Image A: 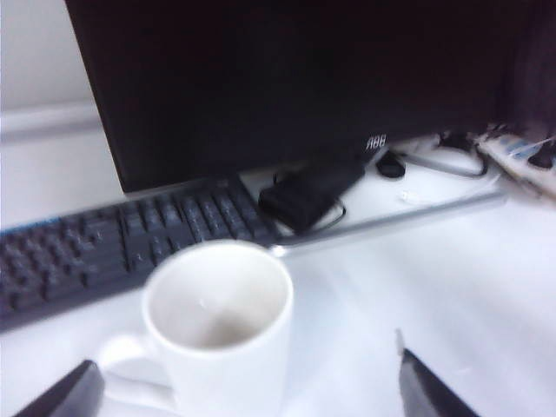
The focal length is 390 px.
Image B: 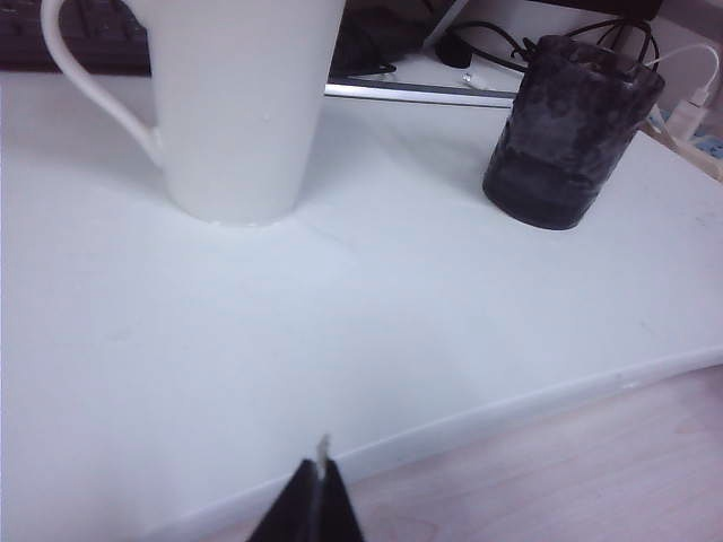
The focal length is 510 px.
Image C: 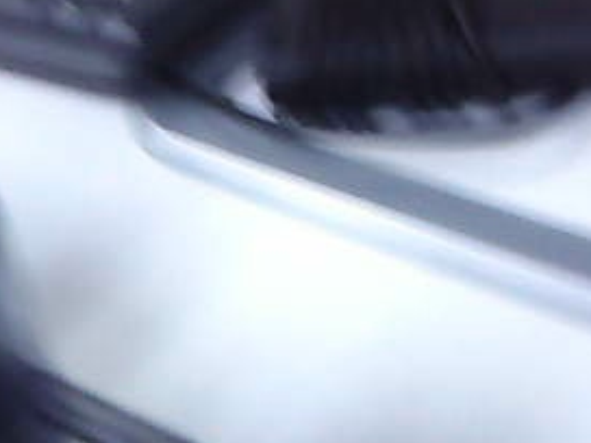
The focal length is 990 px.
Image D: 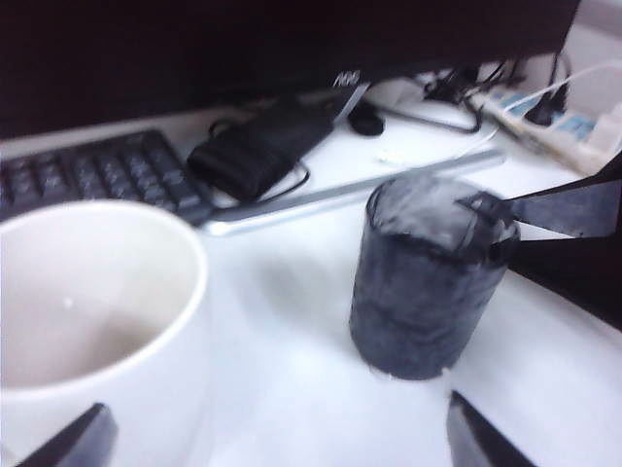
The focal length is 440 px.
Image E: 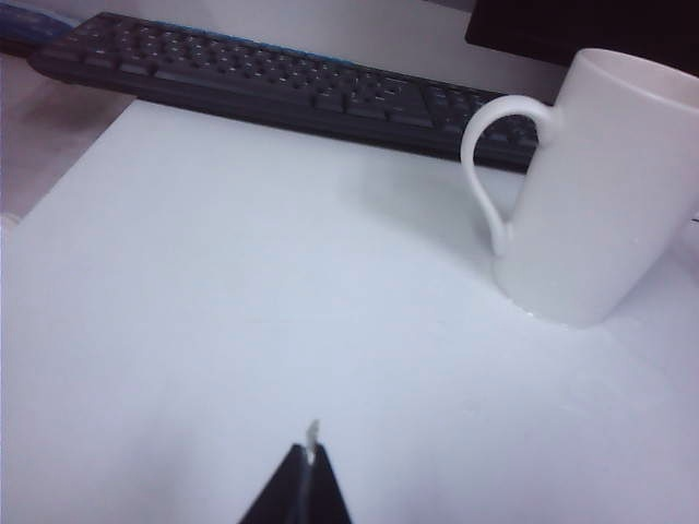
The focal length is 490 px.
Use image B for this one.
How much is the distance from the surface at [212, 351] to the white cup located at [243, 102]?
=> 0.104 m.
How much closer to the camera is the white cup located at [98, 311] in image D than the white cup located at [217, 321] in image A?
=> 0.091 m.
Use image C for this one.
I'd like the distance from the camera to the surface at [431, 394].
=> 0.206 m.
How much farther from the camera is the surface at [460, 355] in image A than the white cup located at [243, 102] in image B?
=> 0.115 m.
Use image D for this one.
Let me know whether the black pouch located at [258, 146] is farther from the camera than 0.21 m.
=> Yes.
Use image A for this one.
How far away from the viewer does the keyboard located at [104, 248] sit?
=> 0.401 m.
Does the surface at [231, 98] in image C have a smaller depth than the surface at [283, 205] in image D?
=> Yes.
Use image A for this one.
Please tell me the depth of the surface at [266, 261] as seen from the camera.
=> 0.250 m.
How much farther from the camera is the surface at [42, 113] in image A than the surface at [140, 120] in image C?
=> 0.183 m.
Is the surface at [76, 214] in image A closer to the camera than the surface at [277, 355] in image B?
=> No.
